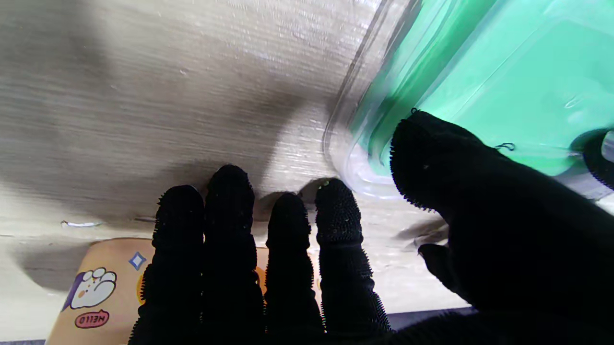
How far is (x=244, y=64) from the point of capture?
0.070 m

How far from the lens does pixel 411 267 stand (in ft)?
0.850

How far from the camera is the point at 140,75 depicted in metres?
0.069

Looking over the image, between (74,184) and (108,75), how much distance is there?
0.189 feet

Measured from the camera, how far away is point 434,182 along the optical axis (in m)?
0.061

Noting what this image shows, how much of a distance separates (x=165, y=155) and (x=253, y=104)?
0.039 meters

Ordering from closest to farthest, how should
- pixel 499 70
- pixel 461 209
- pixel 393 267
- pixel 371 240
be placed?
pixel 461 209, pixel 499 70, pixel 371 240, pixel 393 267

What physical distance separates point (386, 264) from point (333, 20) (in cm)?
22.8

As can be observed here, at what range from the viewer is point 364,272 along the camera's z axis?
4.03 inches

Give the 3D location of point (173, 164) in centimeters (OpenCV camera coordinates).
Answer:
(-4.6, -0.4, 9.8)

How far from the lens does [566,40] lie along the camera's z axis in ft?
0.241

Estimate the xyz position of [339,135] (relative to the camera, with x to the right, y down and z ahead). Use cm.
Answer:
(1.5, -1.4, 9.6)

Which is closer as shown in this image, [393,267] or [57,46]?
[57,46]

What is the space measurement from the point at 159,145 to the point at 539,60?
123 millimetres

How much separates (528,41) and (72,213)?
0.592 feet

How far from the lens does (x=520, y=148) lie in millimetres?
114

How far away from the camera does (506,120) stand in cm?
9.8

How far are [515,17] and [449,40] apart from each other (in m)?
0.017

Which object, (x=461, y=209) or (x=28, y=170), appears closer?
(x=461, y=209)

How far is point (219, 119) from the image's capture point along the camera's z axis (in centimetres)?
8.3

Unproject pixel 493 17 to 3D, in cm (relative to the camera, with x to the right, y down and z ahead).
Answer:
(5.0, -4.0, 6.6)

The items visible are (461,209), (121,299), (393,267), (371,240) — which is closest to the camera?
(461,209)

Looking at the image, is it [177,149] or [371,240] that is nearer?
[177,149]
